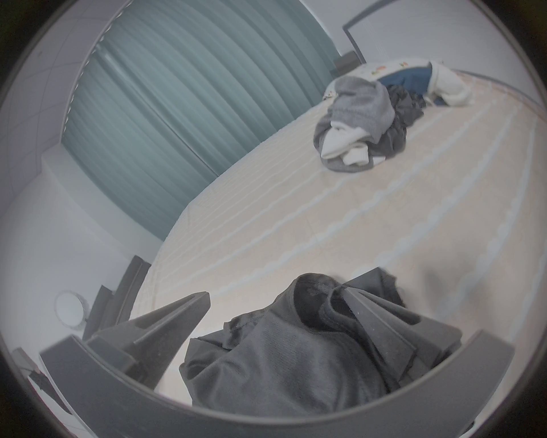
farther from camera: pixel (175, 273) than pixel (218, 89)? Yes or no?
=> No.
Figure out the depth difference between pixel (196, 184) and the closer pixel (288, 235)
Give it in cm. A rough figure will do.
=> 135
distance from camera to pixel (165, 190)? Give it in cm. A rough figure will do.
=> 160
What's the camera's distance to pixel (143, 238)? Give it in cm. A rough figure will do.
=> 184
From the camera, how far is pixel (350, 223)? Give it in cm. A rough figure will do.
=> 19
